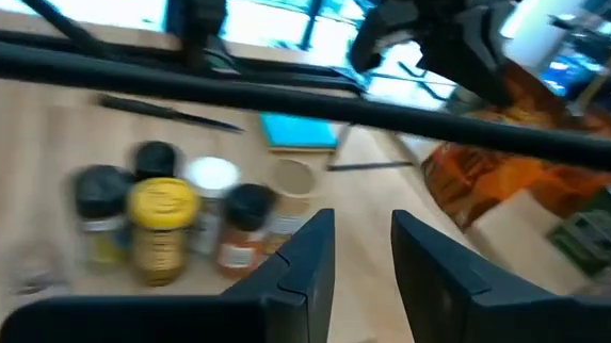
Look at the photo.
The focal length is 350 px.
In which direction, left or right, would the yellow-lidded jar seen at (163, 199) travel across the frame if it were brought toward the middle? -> right
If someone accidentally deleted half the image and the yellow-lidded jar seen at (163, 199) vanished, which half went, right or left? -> left
